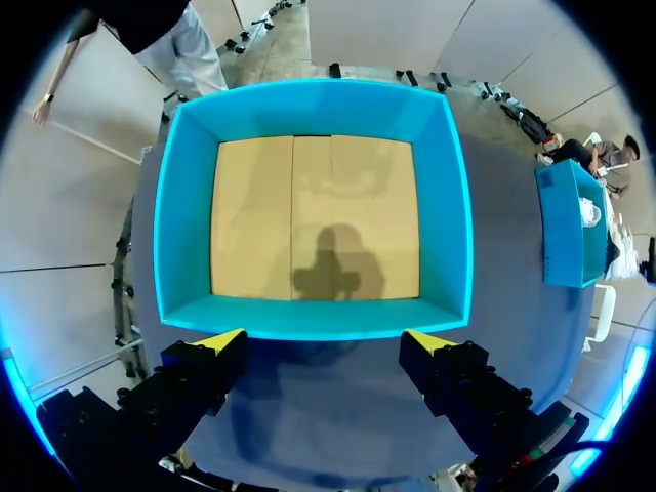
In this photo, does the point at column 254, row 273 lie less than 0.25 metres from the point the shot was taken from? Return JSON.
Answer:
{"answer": false}
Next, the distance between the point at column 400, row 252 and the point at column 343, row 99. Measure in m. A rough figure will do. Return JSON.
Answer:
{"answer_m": 0.25}
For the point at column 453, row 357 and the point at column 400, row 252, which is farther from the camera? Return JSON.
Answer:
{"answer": "point at column 400, row 252"}
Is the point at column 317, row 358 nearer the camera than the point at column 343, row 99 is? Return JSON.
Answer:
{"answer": false}
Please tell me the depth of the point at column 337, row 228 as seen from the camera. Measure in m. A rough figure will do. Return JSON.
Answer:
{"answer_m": 0.34}
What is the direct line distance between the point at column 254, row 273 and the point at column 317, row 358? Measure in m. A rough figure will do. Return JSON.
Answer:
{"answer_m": 0.18}
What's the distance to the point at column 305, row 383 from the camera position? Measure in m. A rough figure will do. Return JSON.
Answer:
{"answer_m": 0.34}
